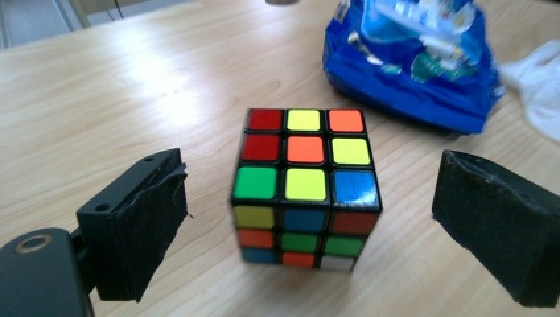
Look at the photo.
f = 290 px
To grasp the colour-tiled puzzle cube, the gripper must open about 5.2 centimeters.
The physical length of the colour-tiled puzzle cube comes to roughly 7.4 centimeters.
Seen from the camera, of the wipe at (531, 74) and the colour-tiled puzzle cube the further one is the wipe.
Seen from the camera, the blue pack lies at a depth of 21.8 centimeters.
